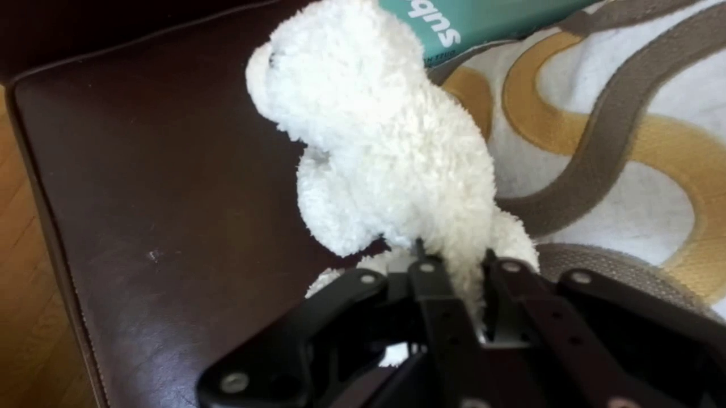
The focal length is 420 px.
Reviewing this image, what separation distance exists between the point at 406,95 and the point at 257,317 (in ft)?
0.686

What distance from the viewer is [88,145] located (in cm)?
31.9

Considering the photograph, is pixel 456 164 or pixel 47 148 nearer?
pixel 456 164

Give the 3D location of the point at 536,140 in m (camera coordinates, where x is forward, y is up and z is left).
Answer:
(0.217, 0.034, -0.089)

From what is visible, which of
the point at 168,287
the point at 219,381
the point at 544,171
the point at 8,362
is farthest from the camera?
the point at 8,362

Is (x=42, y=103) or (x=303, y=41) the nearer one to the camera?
(x=303, y=41)

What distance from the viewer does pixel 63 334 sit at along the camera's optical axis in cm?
70.9

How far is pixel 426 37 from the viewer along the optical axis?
307 mm

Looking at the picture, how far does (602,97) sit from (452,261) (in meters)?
0.124

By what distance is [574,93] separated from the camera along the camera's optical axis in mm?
208

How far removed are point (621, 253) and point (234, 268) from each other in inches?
9.44

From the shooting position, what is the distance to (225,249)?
30.3 centimetres

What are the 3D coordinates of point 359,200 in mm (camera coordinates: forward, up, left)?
(158, 2, 2)

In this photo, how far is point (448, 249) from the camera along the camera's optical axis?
0.459 feet

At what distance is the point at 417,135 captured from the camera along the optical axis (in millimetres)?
148

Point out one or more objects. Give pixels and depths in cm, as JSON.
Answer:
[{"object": "white teddy bear", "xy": [391, 153], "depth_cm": 14.9}]

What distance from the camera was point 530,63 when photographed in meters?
0.236

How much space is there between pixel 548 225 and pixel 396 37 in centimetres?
12.5
